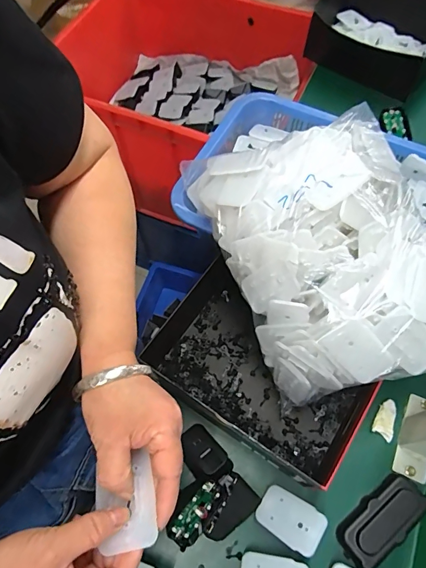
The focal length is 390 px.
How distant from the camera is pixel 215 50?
1124 millimetres

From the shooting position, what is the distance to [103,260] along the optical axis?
0.313 m

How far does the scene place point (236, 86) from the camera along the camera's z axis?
110.5 centimetres

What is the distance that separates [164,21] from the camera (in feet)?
3.715

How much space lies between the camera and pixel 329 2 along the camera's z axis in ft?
2.712

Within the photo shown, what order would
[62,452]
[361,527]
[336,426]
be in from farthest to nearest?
[336,426] → [361,527] → [62,452]

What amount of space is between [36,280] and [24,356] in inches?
1.86

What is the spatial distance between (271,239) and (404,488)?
0.314m

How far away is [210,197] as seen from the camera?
1.515ft

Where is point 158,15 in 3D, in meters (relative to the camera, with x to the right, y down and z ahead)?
(-0.149, -0.736, 1.129)

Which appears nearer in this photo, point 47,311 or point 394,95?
point 47,311

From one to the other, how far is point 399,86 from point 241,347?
1.865 ft

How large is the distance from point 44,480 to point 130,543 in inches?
4.63

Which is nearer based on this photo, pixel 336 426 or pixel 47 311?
pixel 47 311

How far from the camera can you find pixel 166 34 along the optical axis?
45.57 inches

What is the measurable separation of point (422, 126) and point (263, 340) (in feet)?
1.985

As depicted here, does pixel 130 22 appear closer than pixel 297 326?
No

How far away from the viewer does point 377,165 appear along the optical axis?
1.463 ft

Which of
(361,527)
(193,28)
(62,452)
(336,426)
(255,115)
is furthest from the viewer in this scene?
(193,28)

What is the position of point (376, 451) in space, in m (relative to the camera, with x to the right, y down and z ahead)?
(0.199, 0.204, 0.455)

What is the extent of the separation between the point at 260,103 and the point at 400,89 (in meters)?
0.304

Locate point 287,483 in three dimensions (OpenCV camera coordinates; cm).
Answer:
(8.9, 23.9, 44.7)

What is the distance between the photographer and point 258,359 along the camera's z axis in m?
0.509
